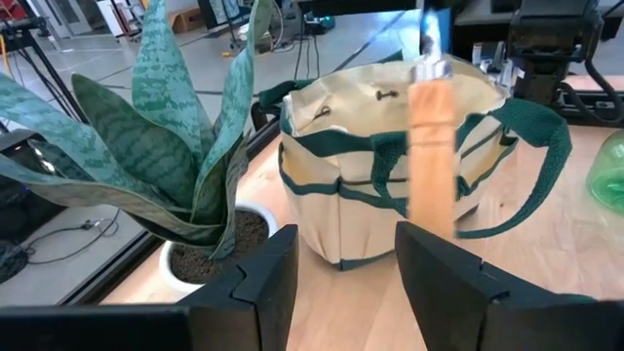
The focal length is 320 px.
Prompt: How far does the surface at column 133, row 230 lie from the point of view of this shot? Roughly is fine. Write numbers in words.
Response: One hundred seventy-two centimetres.

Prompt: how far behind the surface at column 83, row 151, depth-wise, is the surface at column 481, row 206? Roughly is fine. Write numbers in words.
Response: Sixteen centimetres.

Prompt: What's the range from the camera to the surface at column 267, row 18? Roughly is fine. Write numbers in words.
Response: Sixteen centimetres.

